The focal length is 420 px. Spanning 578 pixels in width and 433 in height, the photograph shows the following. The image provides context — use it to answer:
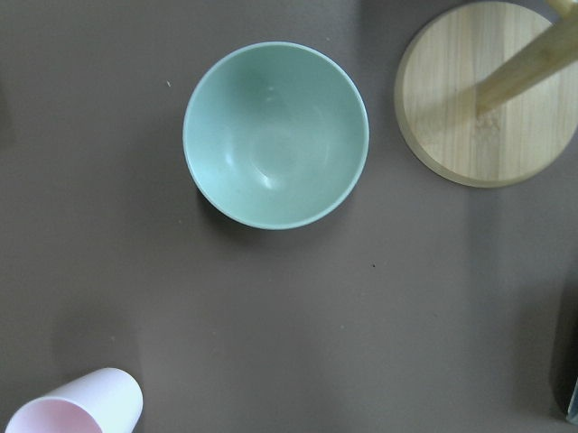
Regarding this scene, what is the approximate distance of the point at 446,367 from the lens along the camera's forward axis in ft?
1.145

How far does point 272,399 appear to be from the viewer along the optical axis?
358 millimetres

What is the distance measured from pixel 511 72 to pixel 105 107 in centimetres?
32.2

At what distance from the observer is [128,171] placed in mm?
364

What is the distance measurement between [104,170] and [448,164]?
11.48 inches

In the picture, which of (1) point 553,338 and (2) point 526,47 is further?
(1) point 553,338

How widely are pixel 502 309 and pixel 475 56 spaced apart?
0.208 metres

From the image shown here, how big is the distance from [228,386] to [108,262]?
0.150 m

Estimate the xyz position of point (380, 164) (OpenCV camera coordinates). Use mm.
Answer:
(76, -43, 351)

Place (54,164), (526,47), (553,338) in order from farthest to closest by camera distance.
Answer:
(54,164) > (553,338) > (526,47)

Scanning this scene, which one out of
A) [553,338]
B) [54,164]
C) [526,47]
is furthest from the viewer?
[54,164]

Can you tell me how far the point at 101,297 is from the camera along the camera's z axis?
366mm

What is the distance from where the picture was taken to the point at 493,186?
34.2 centimetres

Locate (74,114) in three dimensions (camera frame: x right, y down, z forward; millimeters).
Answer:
(-190, -89, 367)

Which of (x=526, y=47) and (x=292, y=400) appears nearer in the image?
(x=526, y=47)

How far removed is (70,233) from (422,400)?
0.335 meters

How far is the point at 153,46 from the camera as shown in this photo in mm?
363

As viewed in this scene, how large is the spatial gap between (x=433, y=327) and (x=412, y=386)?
5.3 cm

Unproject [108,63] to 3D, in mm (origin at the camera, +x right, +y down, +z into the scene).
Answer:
(-159, -133, 365)

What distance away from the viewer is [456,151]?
33.6cm

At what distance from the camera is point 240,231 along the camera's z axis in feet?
1.176

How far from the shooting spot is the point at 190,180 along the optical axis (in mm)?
361
